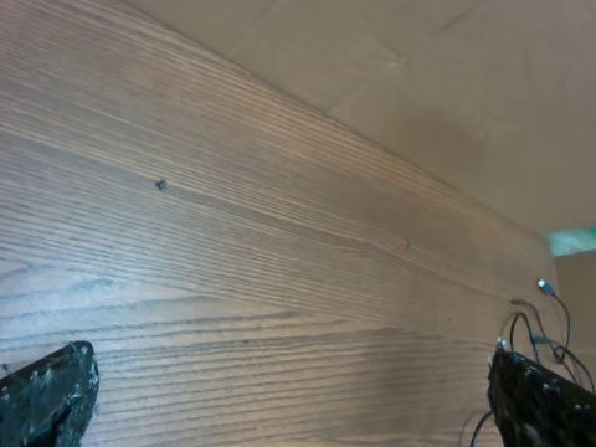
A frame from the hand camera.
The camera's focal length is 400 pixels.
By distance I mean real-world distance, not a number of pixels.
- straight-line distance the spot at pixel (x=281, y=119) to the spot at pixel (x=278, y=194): 94 millimetres
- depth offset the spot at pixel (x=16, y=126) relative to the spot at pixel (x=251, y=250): -105 millimetres
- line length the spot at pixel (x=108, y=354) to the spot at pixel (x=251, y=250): 156 millimetres
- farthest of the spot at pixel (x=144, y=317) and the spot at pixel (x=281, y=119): The spot at pixel (x=281, y=119)
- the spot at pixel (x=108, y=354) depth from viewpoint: 296 millimetres
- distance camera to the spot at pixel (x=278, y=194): 440 millimetres
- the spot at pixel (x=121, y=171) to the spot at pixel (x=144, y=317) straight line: 121 millimetres
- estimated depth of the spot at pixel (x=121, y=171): 336 millimetres
